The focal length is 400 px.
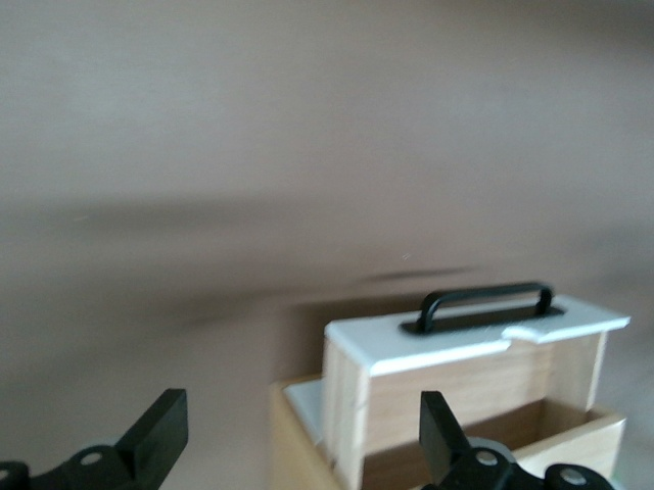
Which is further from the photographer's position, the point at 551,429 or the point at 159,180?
the point at 551,429

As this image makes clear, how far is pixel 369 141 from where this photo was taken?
1.481 feet

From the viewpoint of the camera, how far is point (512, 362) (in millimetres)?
479

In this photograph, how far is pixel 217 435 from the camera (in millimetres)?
463

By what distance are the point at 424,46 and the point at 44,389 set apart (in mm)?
530

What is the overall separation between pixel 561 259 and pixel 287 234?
0.491 metres

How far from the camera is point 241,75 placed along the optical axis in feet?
1.230

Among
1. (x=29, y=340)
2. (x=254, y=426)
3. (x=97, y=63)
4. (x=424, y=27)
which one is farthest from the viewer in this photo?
(x=254, y=426)

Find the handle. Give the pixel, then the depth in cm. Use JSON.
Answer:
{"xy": [485, 291], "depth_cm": 39.3}

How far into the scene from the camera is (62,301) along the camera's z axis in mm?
357

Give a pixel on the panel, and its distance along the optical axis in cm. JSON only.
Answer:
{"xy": [460, 332], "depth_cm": 36.5}

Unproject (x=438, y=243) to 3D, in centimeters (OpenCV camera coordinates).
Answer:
(14.7, -0.8, 53.4)

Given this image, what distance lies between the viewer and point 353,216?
1.535ft

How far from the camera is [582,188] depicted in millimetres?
637

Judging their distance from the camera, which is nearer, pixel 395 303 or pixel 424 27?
pixel 424 27

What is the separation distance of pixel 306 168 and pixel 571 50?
0.428m

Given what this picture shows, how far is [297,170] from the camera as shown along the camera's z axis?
1.390ft

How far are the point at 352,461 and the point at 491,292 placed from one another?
0.681 ft

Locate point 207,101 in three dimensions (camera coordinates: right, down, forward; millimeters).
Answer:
(-114, -138, 368)
